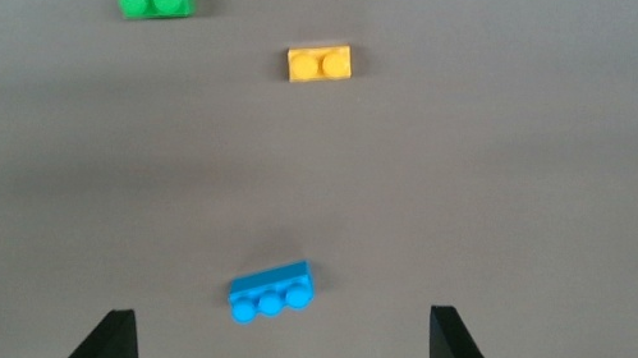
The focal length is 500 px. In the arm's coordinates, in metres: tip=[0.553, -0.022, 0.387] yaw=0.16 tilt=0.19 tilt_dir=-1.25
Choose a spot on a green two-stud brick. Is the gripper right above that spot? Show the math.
Green two-stud brick: at (143, 1)
Going straight down, the gripper lands at: (295, 88)
Gap right in the image ≈ -0.139 m
Gap up in the image ≈ 0.097 m
Image right, in the arm's axes = (cos(yaw), sin(yaw)) = (cos(0.16), sin(0.16)) = (0.987, 0.159)
Image up, in the arm's axes = (-sin(yaw), cos(yaw)) = (-0.159, 0.987)
Move = gap right × image right + gap up × image up = -0.139 × (0.987, 0.159) + 0.097 × (-0.159, 0.987) = (-0.153, 0.074) m
Goal = tip + move = (0.553, -0.022) + (-0.153, 0.074) = (0.400, 0.052) m
Length of the move = √((-0.153)² + 0.074²) = 0.170 m
Lined up (within 0.02 m)? 0.170 ≥ 0.02, so no
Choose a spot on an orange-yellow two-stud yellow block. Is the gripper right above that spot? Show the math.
Orange-yellow two-stud yellow block: at (308, 63)
Going straight down, the gripper lands at: (295, 88)
Gap right in the image ≈ 0.014 m
Gap up in the image ≈ 0.033 m
Image right, in the arm's axes = (cos(yaw), sin(yaw)) = (cos(0.16), sin(0.16)) = (0.987, 0.159)
Image up, in the arm's axes = (-sin(yaw), cos(yaw)) = (-0.159, 0.987)
Move = gap right × image right + gap up × image up = 0.014 × (0.987, 0.159) + 0.033 × (-0.159, 0.987) = (0.009, 0.035) m
Goal = tip + move = (0.553, -0.022) + (0.009, 0.035) = (0.562, 0.013) m
Length of the move = √(0.009² + 0.035²) = 0.036 m
Lined up (within 0.02 m)? 0.036 ≥ 0.02, so no
